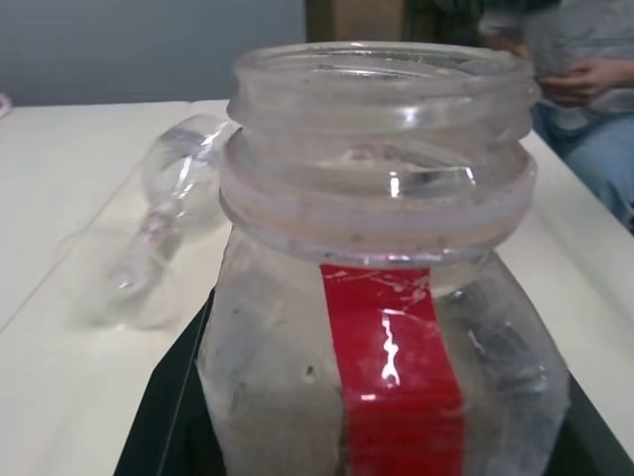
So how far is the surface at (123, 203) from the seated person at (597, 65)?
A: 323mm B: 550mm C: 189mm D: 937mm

D

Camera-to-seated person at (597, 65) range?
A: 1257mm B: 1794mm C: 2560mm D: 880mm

D

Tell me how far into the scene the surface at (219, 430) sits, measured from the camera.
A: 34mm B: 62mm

B

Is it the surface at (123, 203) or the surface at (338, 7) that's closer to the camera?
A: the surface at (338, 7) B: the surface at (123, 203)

B

